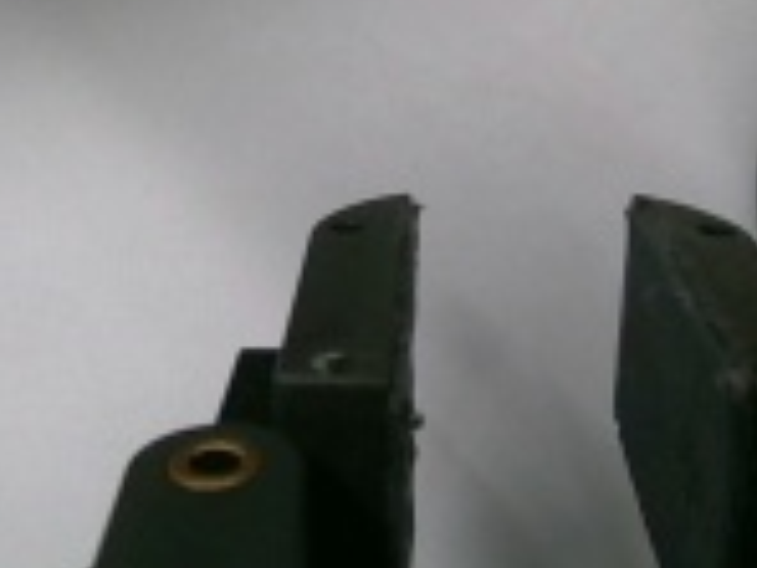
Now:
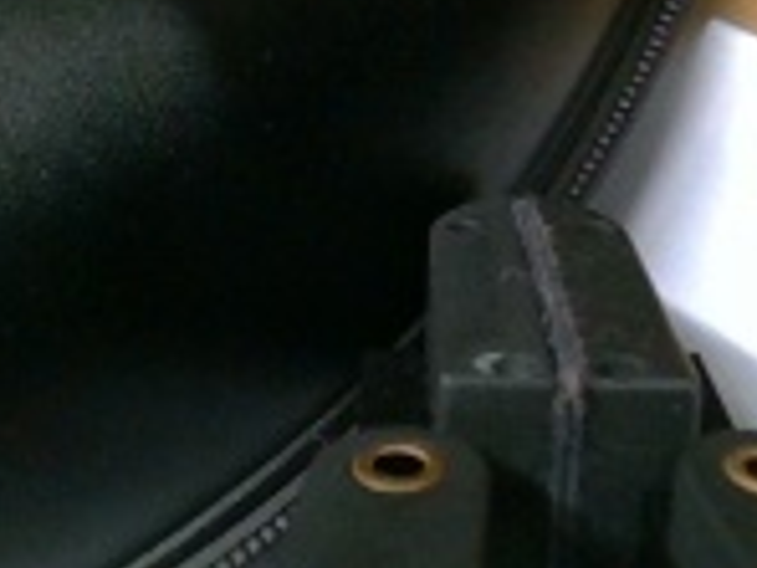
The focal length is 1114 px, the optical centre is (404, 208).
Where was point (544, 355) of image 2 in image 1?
on the gripper
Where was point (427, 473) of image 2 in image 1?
on the gripper
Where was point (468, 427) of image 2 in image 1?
on the gripper
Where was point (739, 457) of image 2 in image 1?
on the gripper
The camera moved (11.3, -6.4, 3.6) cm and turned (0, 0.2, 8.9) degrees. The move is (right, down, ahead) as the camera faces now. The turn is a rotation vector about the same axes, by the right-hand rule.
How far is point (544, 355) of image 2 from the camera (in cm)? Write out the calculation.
Match in image 1: it moves with the camera, so can't triangulate
Estimated depth ≈ 7.8 cm
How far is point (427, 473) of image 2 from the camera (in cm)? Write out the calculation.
Match in image 1: it moves with the camera, so can't triangulate
Estimated depth ≈ 7.1 cm
